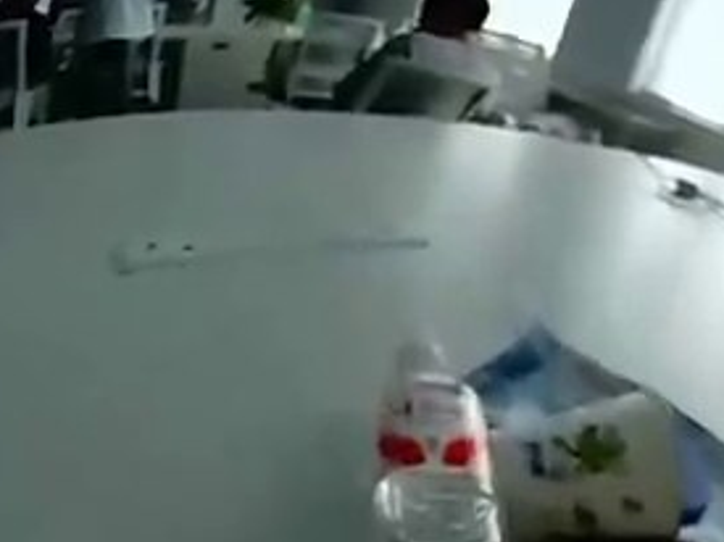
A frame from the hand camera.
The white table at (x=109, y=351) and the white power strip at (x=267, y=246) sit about 19.2 cm from each other.
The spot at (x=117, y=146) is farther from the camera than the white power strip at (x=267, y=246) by 24.9 cm.
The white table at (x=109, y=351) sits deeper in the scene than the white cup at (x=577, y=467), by 13.0 cm.
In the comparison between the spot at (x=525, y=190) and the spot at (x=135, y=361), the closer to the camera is the spot at (x=135, y=361).
